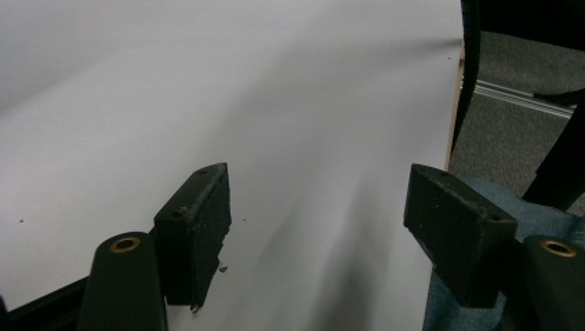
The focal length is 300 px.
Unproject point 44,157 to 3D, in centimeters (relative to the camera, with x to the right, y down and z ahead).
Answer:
(-12.6, -0.4, 15.1)

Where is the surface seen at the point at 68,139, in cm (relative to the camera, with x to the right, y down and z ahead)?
(-11.9, -1.3, 15.9)

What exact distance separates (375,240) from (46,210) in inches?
5.80

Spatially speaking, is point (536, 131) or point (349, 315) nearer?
point (349, 315)

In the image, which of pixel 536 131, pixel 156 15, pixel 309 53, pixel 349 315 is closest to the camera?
pixel 349 315

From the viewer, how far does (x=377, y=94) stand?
18.6cm

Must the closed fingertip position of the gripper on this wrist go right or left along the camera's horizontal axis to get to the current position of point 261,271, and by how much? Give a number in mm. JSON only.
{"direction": "left", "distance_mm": 23}

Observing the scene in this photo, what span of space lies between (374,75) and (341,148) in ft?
0.230

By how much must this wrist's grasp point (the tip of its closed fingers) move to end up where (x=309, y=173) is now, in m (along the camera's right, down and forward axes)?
(-0.001, -0.003, 0.036)

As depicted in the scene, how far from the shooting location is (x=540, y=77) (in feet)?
3.915

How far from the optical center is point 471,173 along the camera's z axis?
90.8cm

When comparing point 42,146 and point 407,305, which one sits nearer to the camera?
point 407,305

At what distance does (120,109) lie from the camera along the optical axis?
173mm

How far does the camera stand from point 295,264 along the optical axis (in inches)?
4.77

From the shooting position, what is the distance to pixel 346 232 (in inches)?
5.11

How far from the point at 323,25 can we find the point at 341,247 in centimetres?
18.0

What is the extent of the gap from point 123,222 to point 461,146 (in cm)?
105.0

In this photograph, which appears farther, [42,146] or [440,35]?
[440,35]

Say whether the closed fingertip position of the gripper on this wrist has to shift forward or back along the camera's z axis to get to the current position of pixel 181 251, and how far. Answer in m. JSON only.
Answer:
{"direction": "back", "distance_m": 0.042}

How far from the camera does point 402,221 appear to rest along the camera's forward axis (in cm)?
13.4

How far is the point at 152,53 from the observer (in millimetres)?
207

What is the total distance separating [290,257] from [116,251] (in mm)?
72

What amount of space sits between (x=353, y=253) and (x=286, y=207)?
0.035 meters

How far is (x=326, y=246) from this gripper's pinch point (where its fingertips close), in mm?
31

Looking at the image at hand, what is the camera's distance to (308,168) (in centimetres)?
15.0

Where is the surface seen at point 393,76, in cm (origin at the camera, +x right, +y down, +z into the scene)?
(6.8, -5.9, 19.7)

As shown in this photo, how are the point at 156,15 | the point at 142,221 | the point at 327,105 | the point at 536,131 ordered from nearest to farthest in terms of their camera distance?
the point at 142,221 < the point at 327,105 < the point at 156,15 < the point at 536,131
